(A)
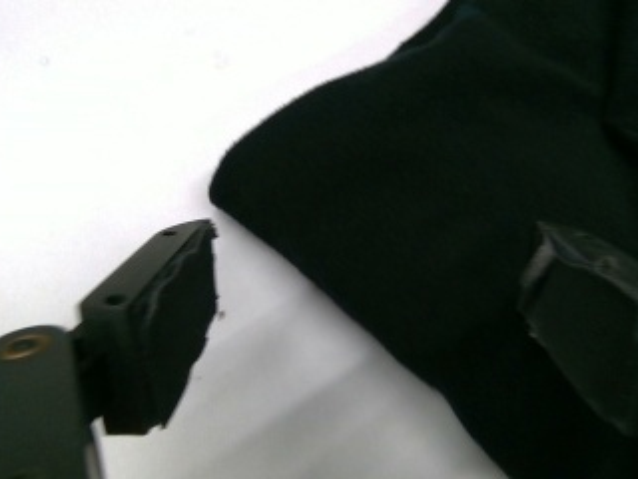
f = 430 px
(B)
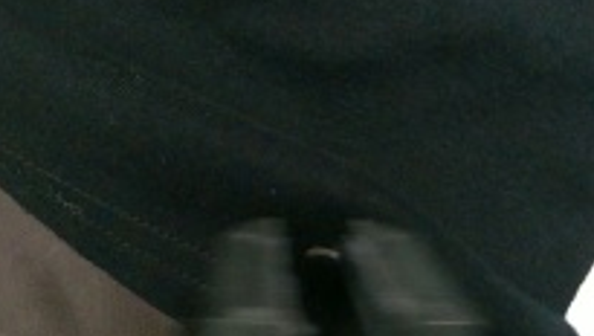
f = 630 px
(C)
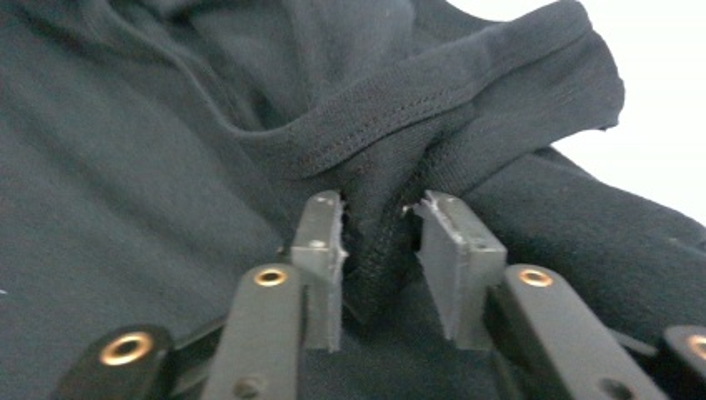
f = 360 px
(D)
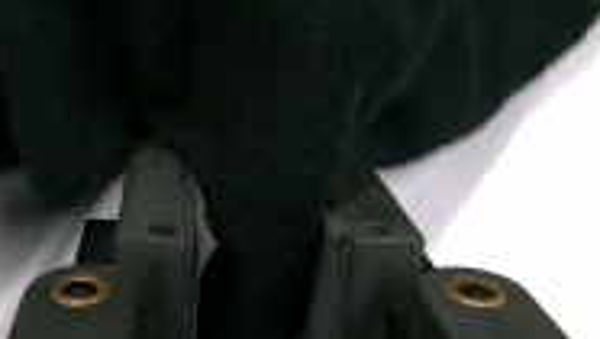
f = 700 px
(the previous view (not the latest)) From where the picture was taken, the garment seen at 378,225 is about 0.11 m away.
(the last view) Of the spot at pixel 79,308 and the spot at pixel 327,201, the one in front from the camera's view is the spot at pixel 79,308.
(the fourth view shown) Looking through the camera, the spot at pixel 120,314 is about 0.07 m away.
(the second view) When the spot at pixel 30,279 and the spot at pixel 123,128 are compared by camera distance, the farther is the spot at pixel 30,279.
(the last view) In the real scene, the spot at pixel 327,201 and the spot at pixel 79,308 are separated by 0.03 m, point to point.
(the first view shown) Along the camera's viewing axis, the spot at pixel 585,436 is 0.10 m out.
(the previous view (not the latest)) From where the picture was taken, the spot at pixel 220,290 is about 0.12 m away.
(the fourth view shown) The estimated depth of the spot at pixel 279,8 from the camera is 0.08 m.
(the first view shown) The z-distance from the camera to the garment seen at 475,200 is 0.13 m.
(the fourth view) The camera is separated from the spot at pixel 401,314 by 0.08 m.
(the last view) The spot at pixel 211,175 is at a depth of 0.09 m.
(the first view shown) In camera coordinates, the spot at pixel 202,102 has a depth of 0.16 m.
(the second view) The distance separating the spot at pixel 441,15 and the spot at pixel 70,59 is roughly 0.09 m.
